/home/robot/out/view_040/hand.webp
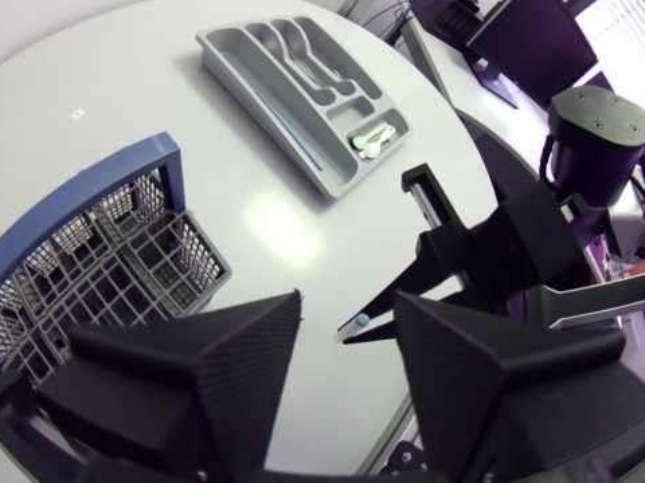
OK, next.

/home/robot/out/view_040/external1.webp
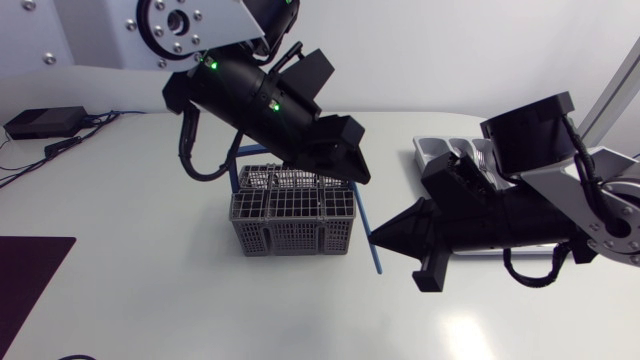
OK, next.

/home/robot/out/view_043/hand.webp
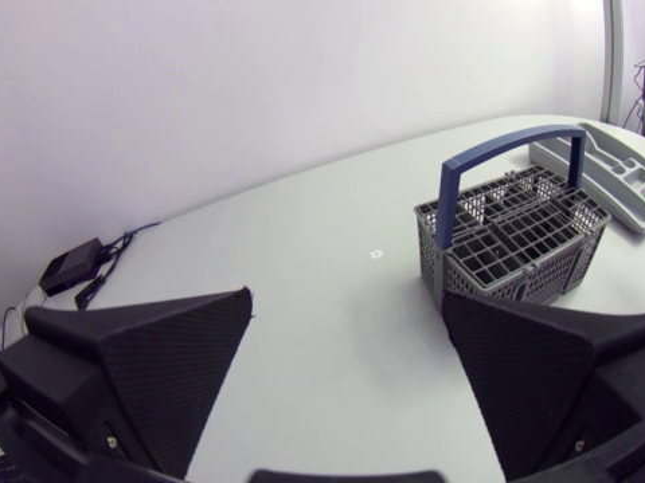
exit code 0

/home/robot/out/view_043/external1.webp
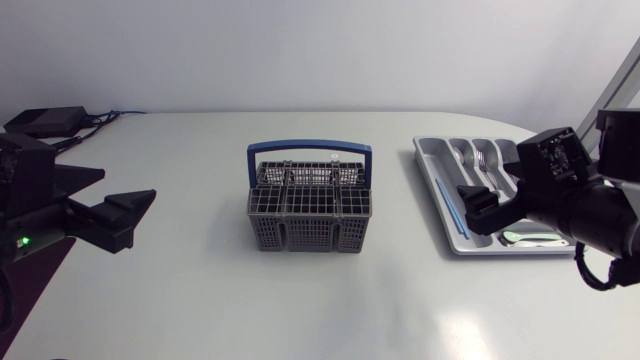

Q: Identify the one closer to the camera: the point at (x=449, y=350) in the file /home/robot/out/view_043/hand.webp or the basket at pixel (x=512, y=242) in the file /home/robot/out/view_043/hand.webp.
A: basket at pixel (x=512, y=242) in the file /home/robot/out/view_043/hand.webp
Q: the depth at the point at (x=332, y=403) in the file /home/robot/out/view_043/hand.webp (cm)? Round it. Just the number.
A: 31
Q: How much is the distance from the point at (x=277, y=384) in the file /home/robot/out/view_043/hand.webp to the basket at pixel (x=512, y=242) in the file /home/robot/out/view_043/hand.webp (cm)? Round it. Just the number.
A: 31
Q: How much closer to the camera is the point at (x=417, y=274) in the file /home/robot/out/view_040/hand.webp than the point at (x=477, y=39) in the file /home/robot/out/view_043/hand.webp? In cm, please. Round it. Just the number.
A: 47
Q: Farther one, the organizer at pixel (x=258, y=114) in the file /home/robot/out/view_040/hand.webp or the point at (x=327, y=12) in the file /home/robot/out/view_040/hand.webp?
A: point at (x=327, y=12) in the file /home/robot/out/view_040/hand.webp
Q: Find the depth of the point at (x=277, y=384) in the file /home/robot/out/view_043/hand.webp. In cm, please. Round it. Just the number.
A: 34
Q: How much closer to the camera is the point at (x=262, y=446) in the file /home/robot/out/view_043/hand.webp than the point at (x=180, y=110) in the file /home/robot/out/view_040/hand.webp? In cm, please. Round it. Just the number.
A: 10
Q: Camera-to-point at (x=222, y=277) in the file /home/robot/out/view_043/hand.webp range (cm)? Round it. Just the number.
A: 52
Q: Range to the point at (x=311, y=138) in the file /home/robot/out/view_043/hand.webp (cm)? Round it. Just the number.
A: 73
